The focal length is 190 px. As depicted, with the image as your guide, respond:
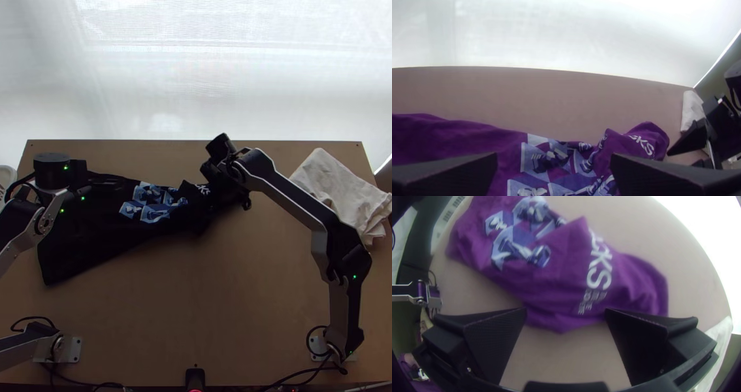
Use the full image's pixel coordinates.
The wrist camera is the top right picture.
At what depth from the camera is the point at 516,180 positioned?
0.842 ft

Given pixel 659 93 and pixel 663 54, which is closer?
pixel 659 93

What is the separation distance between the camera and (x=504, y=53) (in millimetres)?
547

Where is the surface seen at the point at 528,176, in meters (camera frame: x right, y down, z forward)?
(-0.058, 0.119, 0.269)

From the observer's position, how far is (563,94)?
440 millimetres

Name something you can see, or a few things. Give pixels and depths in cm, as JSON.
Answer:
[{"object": "blue-print shirt", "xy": [427, 139], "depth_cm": 24.3}]

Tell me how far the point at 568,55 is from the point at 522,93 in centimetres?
27.5

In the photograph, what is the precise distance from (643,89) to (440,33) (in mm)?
627

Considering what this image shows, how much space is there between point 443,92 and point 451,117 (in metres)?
0.068

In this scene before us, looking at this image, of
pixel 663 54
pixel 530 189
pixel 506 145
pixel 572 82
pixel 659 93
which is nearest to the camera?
pixel 530 189

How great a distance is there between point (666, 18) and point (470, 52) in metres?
0.663

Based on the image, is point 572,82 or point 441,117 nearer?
point 441,117

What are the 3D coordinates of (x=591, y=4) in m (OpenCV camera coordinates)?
(0.074, -0.263, 0.493)

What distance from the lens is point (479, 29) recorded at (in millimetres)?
461

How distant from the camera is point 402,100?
11.20 inches

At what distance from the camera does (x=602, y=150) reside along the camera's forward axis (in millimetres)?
343

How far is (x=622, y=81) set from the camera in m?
0.561

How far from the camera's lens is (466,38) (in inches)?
18.42
